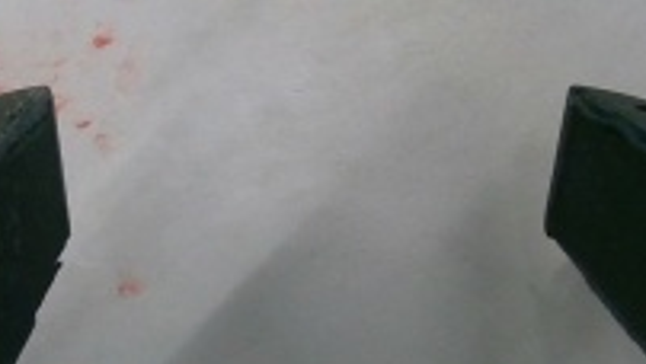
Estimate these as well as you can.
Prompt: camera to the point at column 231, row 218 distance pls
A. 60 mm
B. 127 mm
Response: B.

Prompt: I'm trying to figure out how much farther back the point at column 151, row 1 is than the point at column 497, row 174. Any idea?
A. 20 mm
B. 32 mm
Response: B.

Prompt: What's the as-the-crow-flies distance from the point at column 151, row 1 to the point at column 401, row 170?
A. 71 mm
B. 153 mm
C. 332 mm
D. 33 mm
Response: A.

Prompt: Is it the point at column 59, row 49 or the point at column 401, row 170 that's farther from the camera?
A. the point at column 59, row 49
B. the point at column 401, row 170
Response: A.

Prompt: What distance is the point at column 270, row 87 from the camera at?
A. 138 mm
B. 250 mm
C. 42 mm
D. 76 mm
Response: A.

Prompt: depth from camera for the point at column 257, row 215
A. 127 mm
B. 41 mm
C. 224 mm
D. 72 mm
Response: A.

